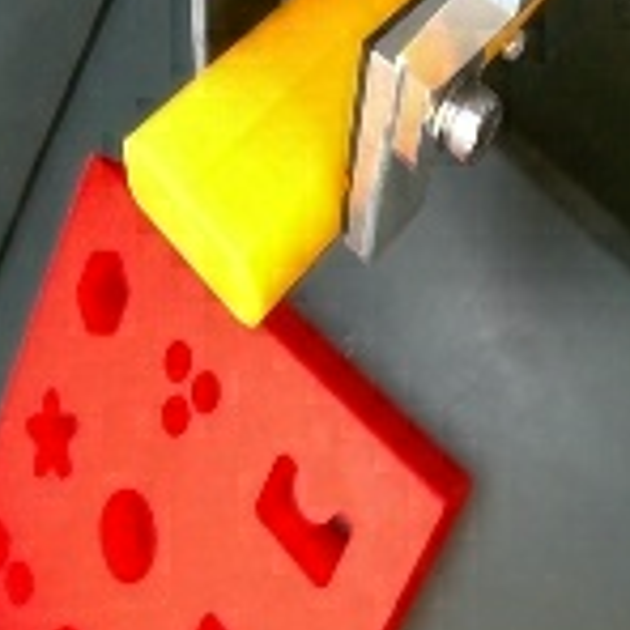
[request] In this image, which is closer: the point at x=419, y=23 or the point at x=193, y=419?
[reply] the point at x=419, y=23
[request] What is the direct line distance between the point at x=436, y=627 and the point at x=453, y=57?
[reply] 255mm
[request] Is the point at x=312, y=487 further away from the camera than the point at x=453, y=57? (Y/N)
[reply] Y
